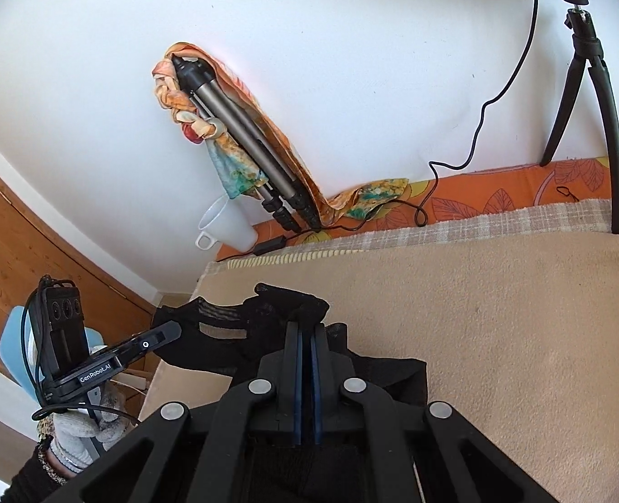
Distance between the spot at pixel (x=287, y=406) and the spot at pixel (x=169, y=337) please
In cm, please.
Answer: A straight line from the spot at pixel (x=287, y=406) to the spot at pixel (x=169, y=337) would be 20.7 cm long.
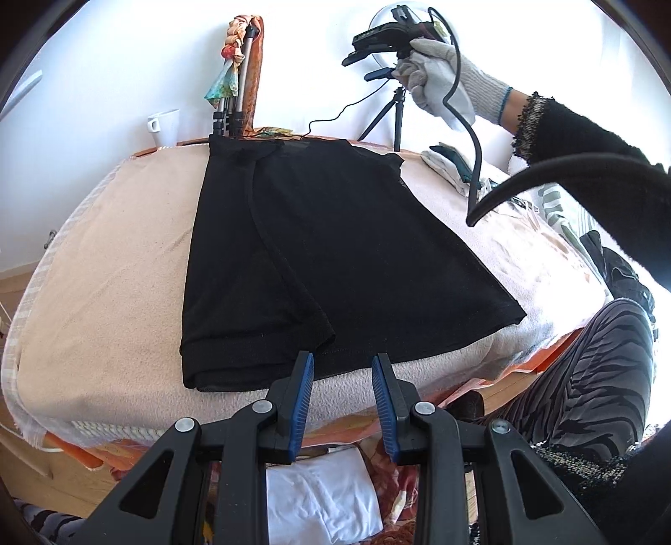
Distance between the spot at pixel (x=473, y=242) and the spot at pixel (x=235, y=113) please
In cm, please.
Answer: A straight line from the spot at pixel (x=473, y=242) to the spot at pixel (x=235, y=113) would be 56.4 cm long.
